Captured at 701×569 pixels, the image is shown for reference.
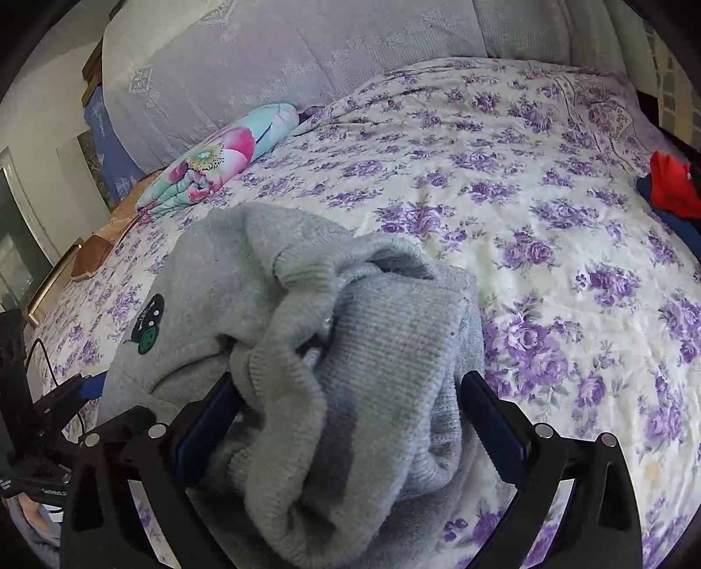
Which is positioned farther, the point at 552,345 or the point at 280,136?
the point at 280,136

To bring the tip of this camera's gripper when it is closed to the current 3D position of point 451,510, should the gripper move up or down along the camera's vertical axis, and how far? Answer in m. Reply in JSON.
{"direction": "down", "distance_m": 0.051}

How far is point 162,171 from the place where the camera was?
0.789m

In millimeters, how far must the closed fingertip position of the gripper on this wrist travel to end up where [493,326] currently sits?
84

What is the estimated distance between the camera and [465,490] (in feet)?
0.282

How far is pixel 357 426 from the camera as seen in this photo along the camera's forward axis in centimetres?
7.2

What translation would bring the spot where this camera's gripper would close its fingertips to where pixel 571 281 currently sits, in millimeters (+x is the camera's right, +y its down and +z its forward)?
(147, -48, 9)

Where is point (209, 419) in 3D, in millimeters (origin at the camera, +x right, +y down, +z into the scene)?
(-48, 40, 75)

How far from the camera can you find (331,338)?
0.283 feet

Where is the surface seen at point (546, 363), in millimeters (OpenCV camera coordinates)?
(103, 34, 114)

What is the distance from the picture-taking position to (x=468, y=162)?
11.85 inches

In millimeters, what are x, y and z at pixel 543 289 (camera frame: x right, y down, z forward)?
(124, -5, 144)

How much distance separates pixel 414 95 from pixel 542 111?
0.938 ft

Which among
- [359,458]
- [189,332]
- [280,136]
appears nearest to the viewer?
[359,458]

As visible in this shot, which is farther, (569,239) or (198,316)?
(569,239)

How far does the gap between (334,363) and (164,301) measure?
0.120 m

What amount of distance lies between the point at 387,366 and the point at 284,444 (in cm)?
3.8

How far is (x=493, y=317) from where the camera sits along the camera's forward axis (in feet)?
0.477

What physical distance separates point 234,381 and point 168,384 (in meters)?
0.052

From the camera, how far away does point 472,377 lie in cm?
9.6

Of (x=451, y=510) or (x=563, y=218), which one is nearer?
(x=451, y=510)

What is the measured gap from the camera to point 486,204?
0.225m

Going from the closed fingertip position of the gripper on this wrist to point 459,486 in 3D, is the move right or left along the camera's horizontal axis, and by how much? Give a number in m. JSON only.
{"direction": "right", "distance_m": 0.043}

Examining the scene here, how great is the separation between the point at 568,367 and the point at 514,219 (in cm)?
14.3

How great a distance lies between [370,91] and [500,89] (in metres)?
0.313

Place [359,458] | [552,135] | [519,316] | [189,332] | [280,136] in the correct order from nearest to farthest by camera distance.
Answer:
1. [359,458]
2. [189,332]
3. [519,316]
4. [552,135]
5. [280,136]

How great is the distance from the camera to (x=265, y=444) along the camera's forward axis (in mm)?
72
